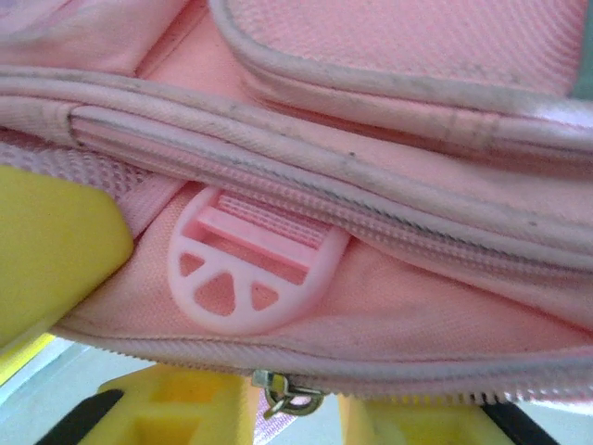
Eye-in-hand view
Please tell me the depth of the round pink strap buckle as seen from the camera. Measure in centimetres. ~7.7 centimetres
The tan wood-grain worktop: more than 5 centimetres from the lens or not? I can't see the tan wood-grain worktop here.
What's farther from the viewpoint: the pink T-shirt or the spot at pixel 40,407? I can't answer that: there isn't a pink T-shirt in the photo.
